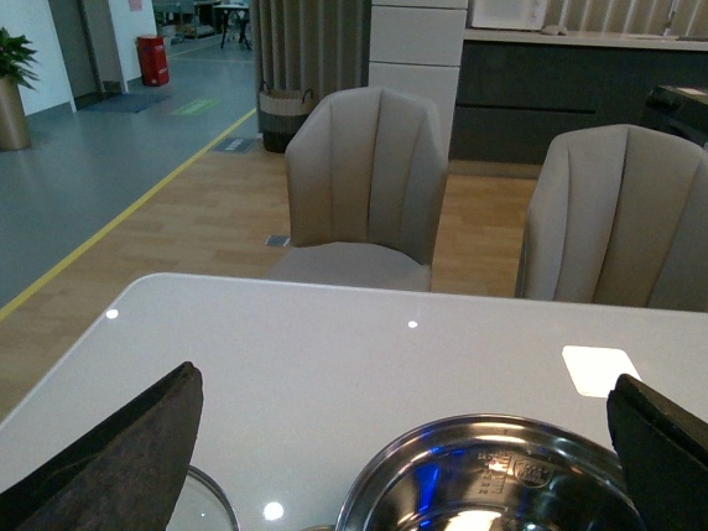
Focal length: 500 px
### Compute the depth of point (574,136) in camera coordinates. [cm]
~112.9 centimetres.

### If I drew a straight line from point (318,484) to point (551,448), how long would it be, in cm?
~23.0 centimetres.

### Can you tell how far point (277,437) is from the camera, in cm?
~53.4 centimetres.

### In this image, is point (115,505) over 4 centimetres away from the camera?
Yes.

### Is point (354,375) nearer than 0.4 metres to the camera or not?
No.

